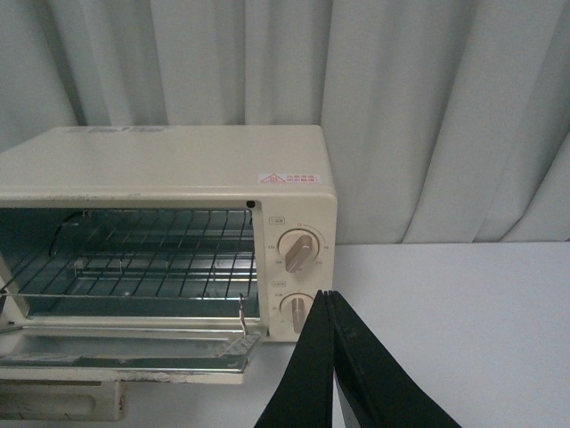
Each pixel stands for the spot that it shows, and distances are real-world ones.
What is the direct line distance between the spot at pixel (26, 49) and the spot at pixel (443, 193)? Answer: Around 56.3cm.
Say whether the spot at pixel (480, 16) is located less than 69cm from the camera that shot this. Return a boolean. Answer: True
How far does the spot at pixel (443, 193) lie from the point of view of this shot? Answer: 50.4cm or so.
